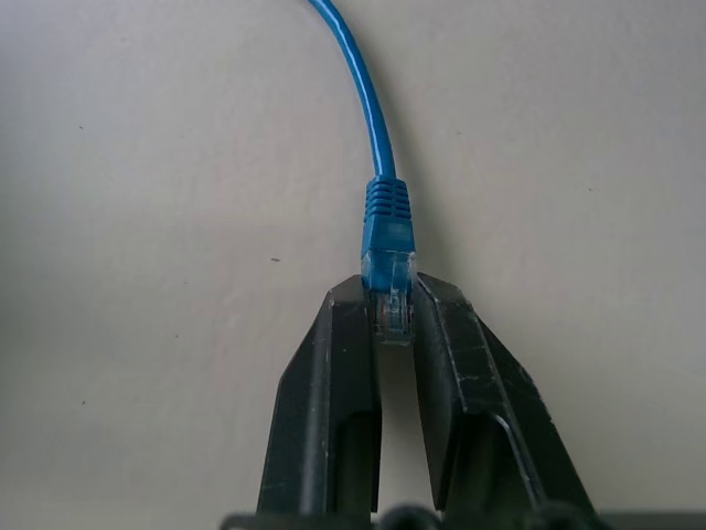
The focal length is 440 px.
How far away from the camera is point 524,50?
13.1 cm

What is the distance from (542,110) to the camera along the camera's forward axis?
12.4cm

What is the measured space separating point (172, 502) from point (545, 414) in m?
0.078

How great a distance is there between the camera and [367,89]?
0.374 feet

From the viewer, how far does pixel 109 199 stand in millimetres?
117

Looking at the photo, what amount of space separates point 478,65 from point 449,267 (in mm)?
64

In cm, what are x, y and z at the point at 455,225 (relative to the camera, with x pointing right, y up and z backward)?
(2.7, 1.1, -11.3)

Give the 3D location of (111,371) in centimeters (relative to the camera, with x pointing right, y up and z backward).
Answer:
(-5.7, -2.5, -10.2)

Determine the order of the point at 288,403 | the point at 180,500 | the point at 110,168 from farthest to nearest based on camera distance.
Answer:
the point at 110,168 → the point at 180,500 → the point at 288,403

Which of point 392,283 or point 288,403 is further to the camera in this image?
point 392,283

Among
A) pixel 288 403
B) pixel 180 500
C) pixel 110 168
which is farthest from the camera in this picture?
pixel 110 168

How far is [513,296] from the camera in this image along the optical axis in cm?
10.8

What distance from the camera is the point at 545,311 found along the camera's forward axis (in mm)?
106

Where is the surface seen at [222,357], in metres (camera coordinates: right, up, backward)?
(-0.031, -0.021, -0.102)

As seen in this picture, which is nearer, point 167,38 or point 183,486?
point 183,486

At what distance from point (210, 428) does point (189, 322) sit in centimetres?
2.5

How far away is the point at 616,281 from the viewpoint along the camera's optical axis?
0.109 metres

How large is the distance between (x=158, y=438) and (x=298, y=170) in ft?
0.241

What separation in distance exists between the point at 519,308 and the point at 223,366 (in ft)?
0.237

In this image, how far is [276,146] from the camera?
119mm

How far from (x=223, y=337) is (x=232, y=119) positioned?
0.062 metres

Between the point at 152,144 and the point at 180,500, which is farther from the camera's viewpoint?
the point at 152,144

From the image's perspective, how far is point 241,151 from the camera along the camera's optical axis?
119 mm
